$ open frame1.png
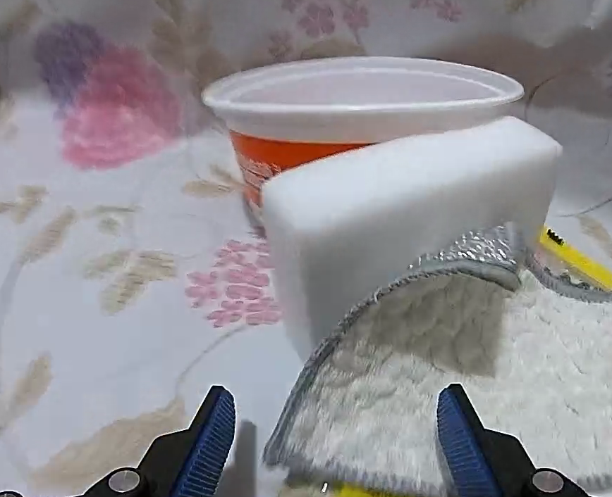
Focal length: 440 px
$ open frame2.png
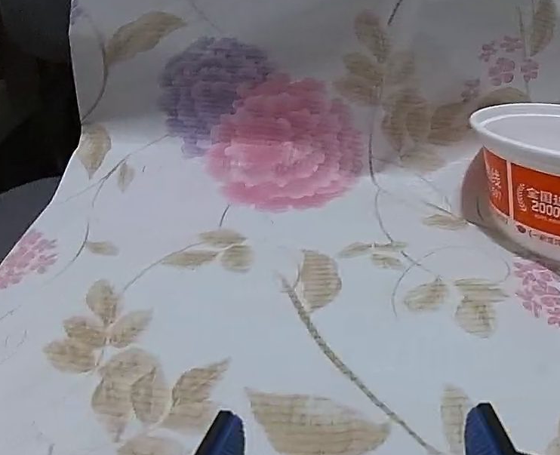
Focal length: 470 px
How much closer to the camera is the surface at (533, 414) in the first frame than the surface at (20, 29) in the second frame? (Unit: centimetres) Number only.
18.4

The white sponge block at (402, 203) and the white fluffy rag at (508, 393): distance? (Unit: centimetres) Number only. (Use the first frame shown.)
7.8

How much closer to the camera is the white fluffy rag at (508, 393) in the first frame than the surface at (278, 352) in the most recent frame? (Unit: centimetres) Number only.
6.8

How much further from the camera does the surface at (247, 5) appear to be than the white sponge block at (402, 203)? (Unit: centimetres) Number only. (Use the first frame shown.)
12.0

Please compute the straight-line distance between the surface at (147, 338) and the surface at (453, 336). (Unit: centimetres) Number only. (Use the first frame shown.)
11.8

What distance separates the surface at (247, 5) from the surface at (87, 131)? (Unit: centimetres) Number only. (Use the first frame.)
15.9

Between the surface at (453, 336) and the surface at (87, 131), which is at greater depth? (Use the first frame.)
surface at (87, 131)

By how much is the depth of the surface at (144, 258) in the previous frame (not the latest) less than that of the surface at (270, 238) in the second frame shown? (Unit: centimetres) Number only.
7.1

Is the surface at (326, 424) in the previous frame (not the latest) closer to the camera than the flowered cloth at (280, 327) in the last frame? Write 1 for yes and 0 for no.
1

